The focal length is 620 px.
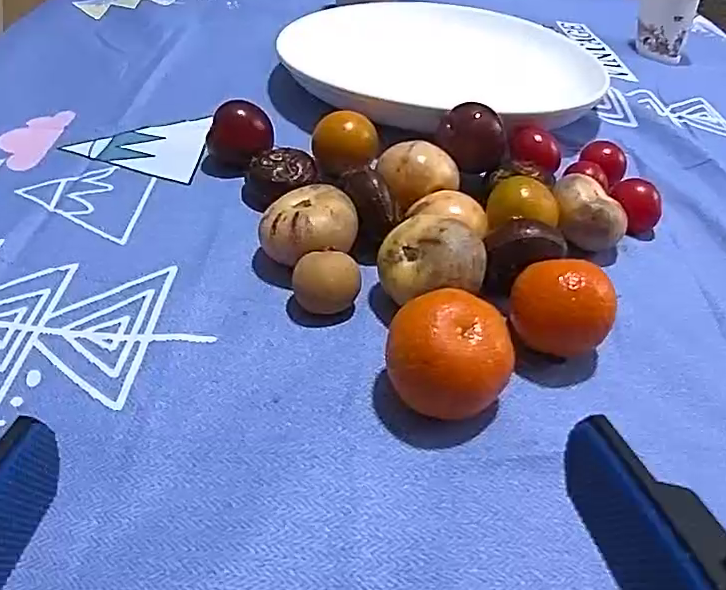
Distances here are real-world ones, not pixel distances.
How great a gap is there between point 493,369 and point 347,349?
6.8 cm

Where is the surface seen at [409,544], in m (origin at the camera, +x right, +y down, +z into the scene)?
(0.016, 0.081, 0.188)

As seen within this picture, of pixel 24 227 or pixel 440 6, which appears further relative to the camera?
pixel 440 6

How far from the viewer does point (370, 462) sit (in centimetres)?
21.4

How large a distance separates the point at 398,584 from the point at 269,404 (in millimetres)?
86

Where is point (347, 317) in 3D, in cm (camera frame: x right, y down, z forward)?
(-0.7, 1.0, 26.9)

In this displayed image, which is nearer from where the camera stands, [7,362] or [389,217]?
[7,362]

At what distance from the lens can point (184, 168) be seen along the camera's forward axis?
35.8 centimetres

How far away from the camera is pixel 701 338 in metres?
0.263

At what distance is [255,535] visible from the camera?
0.188 m

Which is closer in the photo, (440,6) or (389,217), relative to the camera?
(389,217)

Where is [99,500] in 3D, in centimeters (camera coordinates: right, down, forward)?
(-8.9, 7.3, 19.1)

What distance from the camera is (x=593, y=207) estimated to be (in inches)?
11.54

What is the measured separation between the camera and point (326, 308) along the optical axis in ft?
0.858

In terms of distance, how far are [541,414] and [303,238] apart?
0.126 metres

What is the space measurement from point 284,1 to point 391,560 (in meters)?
0.623

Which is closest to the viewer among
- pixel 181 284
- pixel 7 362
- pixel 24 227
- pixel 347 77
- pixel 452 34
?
pixel 7 362

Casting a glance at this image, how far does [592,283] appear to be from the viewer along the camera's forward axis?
0.235 m

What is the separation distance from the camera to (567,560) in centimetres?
18.3

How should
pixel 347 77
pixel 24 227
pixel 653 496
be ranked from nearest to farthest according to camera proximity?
pixel 653 496, pixel 24 227, pixel 347 77

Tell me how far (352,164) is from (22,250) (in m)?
0.190

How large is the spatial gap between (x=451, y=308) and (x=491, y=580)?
0.310ft

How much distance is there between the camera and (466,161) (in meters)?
0.331
